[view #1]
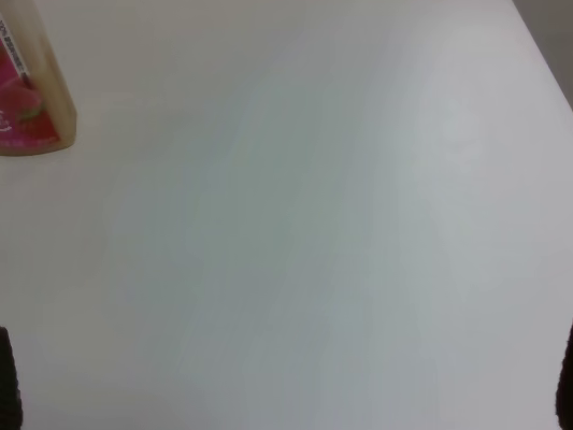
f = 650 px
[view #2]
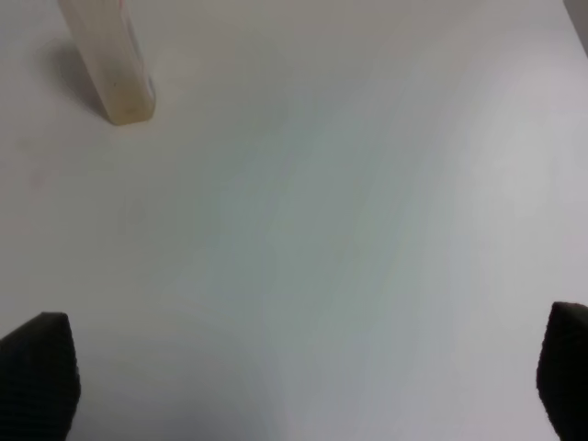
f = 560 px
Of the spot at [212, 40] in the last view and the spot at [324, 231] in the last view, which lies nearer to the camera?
spot at [324, 231] in the last view
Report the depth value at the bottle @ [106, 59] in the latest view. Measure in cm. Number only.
41.4
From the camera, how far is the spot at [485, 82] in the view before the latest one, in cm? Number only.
46.9
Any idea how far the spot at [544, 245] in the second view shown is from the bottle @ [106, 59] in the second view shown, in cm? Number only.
35.2
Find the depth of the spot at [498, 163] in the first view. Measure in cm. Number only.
42.1
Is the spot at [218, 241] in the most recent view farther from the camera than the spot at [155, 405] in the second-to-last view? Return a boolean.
True
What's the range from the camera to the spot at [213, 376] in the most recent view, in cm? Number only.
35.6
